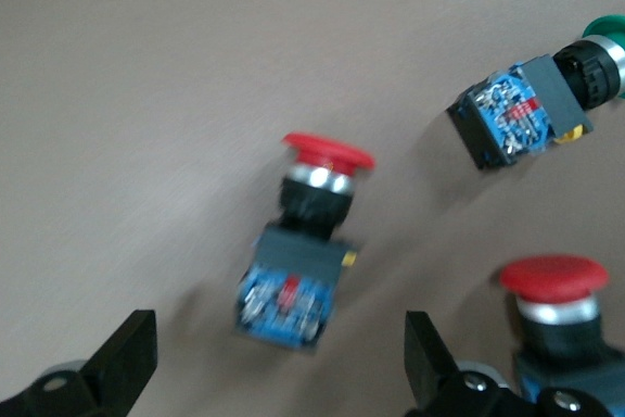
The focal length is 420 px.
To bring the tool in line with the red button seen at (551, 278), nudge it right.
